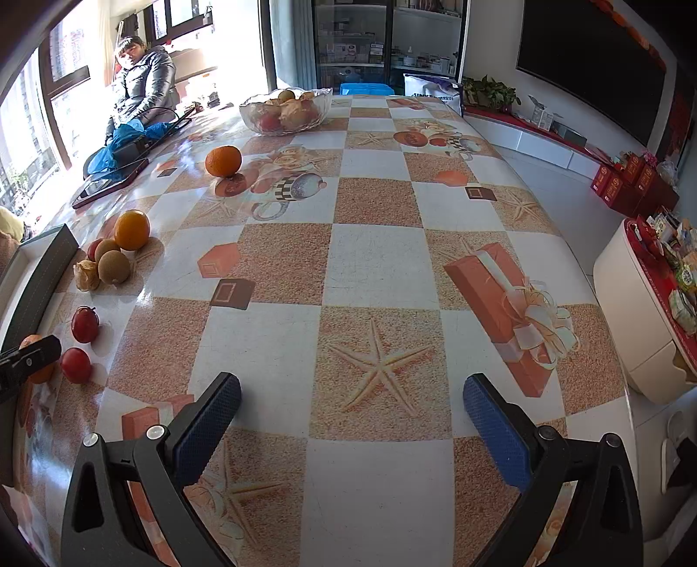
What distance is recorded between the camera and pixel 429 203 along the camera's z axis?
19.1cm

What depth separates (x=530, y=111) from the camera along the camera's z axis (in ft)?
4.437

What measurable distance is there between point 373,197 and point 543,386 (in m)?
0.171

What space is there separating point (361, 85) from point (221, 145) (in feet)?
4.156

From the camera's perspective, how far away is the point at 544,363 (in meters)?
0.113

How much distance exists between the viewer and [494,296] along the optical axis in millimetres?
139

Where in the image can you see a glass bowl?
[285,111]

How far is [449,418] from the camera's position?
0.103 meters

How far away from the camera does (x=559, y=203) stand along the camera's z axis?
1.194 metres

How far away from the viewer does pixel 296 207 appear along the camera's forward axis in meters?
0.188

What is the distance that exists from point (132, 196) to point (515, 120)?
85.02 inches

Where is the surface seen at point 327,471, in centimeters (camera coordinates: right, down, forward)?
(-0.9, 6.9, 9.1)

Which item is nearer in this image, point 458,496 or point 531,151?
point 458,496

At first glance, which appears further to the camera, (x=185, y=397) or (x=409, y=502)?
(x=185, y=397)

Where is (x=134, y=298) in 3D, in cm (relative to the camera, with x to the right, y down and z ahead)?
(-14.7, 0.0, 13.9)

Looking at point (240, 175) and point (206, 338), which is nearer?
point (206, 338)

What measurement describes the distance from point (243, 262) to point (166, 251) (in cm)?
7.3

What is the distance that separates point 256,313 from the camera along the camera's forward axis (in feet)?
0.441
